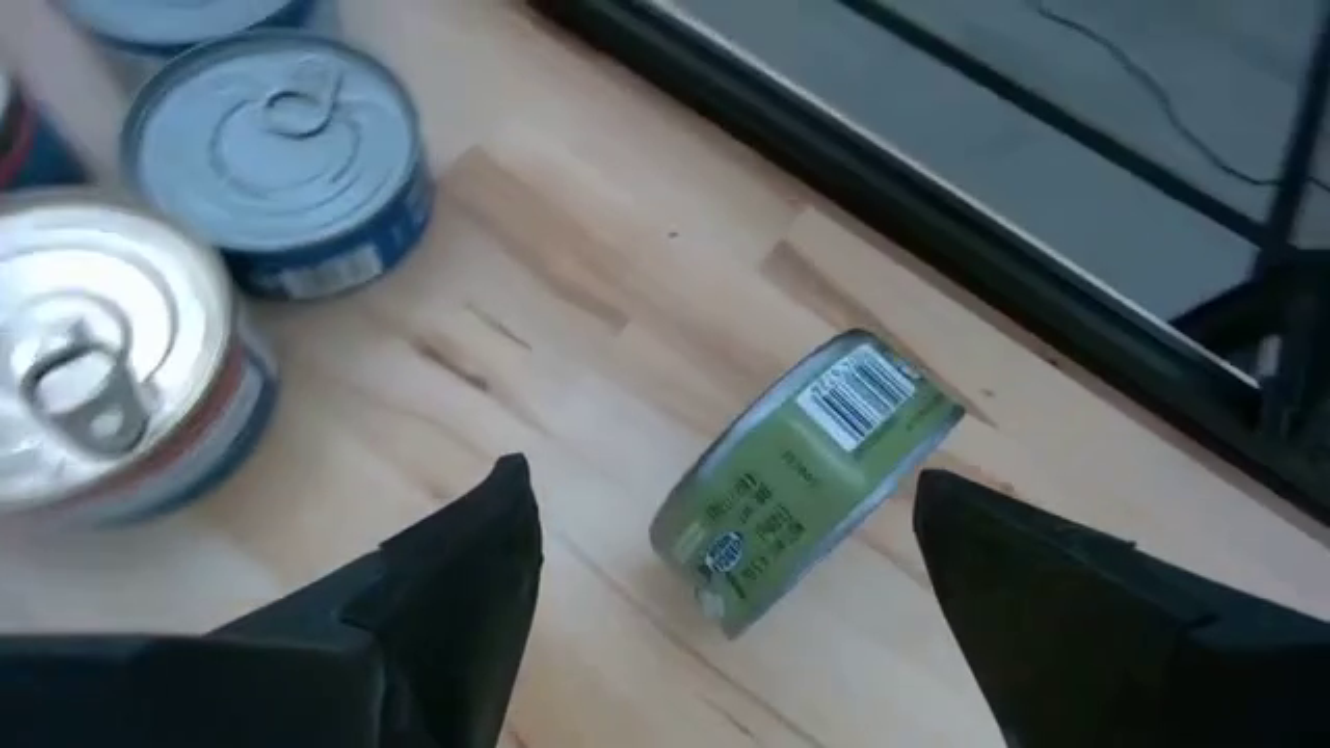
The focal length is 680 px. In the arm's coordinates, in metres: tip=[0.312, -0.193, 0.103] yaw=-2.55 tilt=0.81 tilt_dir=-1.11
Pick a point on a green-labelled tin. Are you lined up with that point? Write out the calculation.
Green-labelled tin: at (801, 476)
Where the gripper would land, going straight down: (695, 551)
Gap right in the picture ≈ 0.019 m
Gap up in the picture ≈ 0.012 m
Picture right, in the arm's axes = (cos(yaw), sin(yaw)) = (cos(-2.55), sin(-2.55)) = (-0.830, -0.558)
Picture up, in the arm's axes = (-sin(yaw), cos(yaw)) = (0.558, -0.830)
Move = gap right × picture right + gap up × picture up = 0.019 × (-0.830, -0.558) + 0.012 × (0.558, -0.830) = (-0.009, -0.021) m
New position = tip + move = (0.312, -0.193) + (-0.009, -0.021) = (0.303, -0.214) m
Distance to move = √((-0.009)² + (-0.021)²) = 0.023 m
Lined up (within 0.02 m)? 0.023 ≥ 0.02, so no
